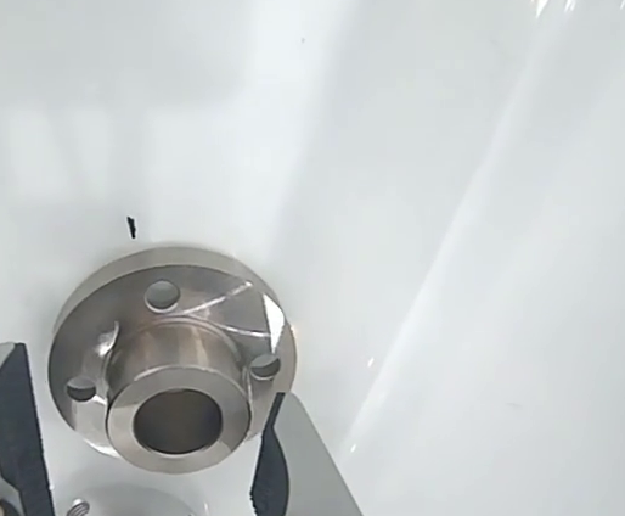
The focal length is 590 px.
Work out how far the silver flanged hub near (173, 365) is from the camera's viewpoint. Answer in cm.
11.1 cm.
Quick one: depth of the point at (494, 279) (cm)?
I'd say 15.1 cm.
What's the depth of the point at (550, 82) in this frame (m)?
0.135 m, roughly.
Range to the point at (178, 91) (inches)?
Close to 4.5 in.
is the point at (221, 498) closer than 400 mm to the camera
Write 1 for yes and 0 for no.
1
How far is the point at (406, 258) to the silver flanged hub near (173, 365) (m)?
It's about 0.059 m.
